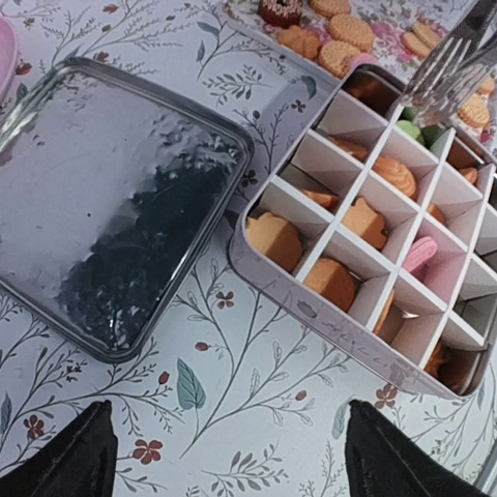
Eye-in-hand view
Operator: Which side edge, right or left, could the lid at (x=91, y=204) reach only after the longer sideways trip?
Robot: right
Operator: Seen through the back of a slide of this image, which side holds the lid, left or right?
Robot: right
